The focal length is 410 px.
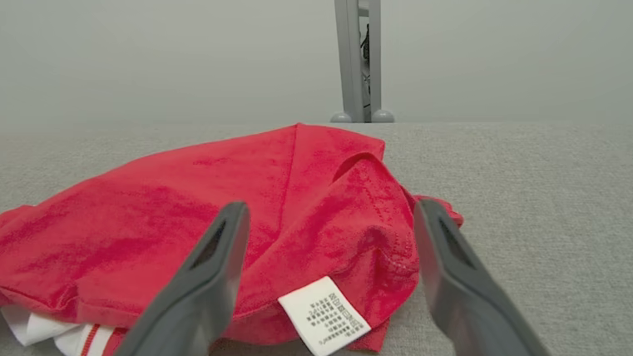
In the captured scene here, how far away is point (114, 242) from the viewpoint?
21.1 centimetres

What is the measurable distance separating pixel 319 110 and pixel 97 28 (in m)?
0.40

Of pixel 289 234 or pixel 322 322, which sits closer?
pixel 322 322

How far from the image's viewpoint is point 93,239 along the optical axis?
0.21 meters

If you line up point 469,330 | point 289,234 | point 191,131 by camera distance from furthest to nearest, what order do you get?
point 191,131
point 289,234
point 469,330

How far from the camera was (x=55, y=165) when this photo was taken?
0.40m

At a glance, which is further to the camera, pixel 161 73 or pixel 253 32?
pixel 161 73

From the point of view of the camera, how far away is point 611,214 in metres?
0.27

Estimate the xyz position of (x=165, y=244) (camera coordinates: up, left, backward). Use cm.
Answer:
(-3.5, 7.8, -21.3)

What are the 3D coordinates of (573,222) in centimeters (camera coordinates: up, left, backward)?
(-2.9, -16.7, -26.2)

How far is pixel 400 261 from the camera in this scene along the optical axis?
19.3 centimetres

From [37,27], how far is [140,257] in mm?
711

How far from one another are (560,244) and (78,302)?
0.867 feet

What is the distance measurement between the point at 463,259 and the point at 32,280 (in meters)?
0.20

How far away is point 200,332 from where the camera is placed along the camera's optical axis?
7.5 cm

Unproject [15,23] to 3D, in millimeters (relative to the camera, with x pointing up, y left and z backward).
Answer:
(271, 529, -718)

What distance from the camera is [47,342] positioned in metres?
0.22

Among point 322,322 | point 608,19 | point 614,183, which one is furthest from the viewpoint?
point 608,19

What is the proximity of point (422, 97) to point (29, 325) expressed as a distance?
2.036 ft

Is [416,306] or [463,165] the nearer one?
[416,306]

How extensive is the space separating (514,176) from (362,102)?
17.05 inches

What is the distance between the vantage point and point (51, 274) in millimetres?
202

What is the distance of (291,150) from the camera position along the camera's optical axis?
0.29 meters
